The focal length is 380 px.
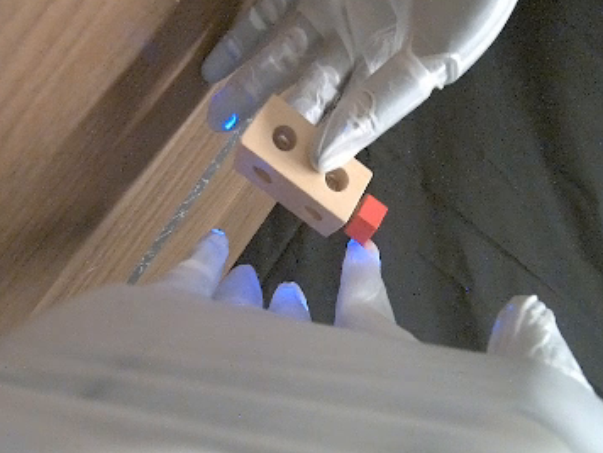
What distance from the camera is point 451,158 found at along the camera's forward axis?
0.642 metres

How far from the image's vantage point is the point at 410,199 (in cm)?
62.7

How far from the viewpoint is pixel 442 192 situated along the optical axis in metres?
0.630

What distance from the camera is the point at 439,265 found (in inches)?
23.80

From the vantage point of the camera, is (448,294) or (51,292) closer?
(51,292)

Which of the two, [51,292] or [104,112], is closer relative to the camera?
[104,112]

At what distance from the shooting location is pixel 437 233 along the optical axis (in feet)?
2.019

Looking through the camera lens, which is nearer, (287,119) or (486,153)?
(287,119)

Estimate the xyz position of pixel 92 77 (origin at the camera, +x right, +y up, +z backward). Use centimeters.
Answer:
(-10.0, 6.6, -19.6)

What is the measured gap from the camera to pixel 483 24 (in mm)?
163

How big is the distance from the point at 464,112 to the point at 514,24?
7.58 inches

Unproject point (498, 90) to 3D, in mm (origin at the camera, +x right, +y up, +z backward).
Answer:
(357, 224, -666)

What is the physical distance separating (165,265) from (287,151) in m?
0.249

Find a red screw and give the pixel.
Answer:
[366,216]

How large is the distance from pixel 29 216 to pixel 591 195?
77.5 centimetres

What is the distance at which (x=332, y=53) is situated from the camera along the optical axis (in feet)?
0.701

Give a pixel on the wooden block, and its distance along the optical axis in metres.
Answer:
(304,163), 0.182 metres

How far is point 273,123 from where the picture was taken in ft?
0.602

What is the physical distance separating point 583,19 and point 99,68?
0.848 m
